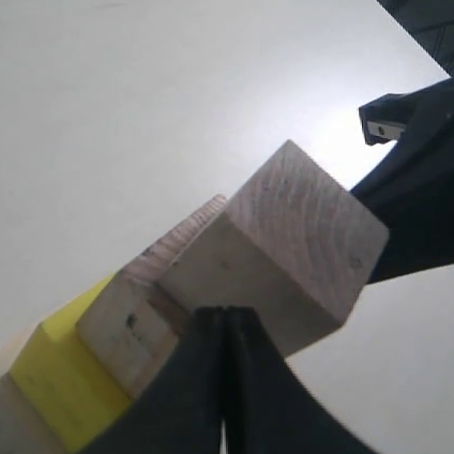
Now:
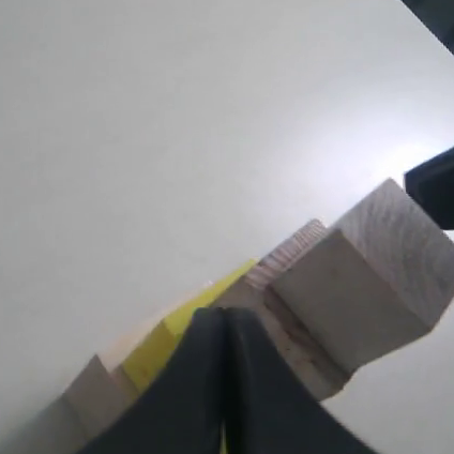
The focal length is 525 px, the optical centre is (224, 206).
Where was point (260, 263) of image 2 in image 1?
[145, 253]
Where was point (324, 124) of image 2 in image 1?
[261, 90]
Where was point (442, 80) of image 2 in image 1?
[383, 43]
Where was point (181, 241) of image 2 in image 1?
[100, 222]
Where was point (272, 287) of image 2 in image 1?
[159, 282]
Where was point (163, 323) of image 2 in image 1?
[41, 328]
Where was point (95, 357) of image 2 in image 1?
out of view
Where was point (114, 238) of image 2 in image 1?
[19, 221]
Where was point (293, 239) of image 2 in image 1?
[191, 219]
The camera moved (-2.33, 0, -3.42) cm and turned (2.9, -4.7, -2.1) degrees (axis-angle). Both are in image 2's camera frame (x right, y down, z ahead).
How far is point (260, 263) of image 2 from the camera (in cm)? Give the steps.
Same point in image 1: (145, 253)
Lens distortion: small
With the camera's turn undone = (145, 253) rotated by (-2.9, 4.7, 2.1) degrees = (186, 277)
Parallax in x = 186 - 260 = -74 px
Pixels from centre = 186 - 224 = -38 px
Depth = (focal length · move right - pixels from centre · move ahead) / parallax = (525 · (-2.33) - (-38) · (-3.42)) / (-74) = (-1223.25 - 129.96) / (-74) = -1353.21 / (-74) = 18.3 cm
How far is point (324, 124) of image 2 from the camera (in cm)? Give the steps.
Same point in image 1: (261, 90)
Lens distortion: small
With the camera's turn undone = (261, 90) rotated by (-2.9, 4.7, 2.1) degrees = (308, 119)
Parallax in x = 308 - 324 = -16 px
Pixels from centre = 308 - 224 = 84 px
Depth = (focal length · move right - pixels from centre · move ahead) / parallax = (525 · (-2.33) - 84 · (-3.42)) / (-16) = (-1223.25 - (-287.28)) / (-16) = -935.97 / (-16) = 58.5 cm
